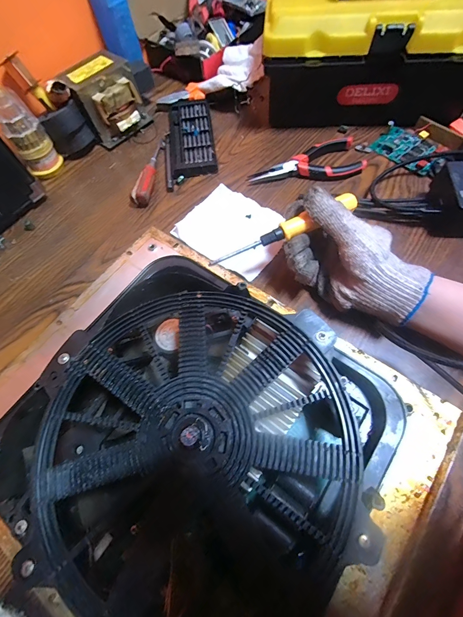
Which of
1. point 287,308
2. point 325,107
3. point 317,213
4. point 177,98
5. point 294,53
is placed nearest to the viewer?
point 317,213

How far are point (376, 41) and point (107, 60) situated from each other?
1.173 feet

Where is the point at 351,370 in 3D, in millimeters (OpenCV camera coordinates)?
(114, 59, 279)

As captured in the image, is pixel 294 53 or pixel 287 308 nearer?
pixel 287 308

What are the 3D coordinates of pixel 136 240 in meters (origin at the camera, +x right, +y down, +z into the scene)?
(-0.123, -0.088, 0.381)

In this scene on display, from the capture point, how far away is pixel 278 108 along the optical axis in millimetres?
435

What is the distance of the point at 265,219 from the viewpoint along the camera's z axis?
1.255 feet

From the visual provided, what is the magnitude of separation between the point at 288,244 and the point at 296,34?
271mm

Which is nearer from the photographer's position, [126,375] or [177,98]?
[126,375]

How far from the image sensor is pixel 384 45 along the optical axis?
352 mm

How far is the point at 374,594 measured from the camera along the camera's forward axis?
0.23 metres

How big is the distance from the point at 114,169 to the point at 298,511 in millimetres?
484

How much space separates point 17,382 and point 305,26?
52.0cm

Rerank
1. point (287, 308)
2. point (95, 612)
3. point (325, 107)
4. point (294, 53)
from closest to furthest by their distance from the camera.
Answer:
point (95, 612), point (287, 308), point (294, 53), point (325, 107)

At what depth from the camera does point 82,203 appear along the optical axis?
41.8 centimetres

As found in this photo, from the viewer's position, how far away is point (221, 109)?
485mm

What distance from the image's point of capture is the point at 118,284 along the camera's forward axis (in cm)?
35.5

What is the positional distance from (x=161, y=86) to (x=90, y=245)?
340mm

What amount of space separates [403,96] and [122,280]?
0.45 m

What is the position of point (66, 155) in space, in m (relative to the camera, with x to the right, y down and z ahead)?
(-0.249, -0.231, 0.443)

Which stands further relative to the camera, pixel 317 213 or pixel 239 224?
pixel 239 224

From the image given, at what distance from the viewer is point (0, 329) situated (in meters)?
0.34

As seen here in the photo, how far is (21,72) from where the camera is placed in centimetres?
37.5
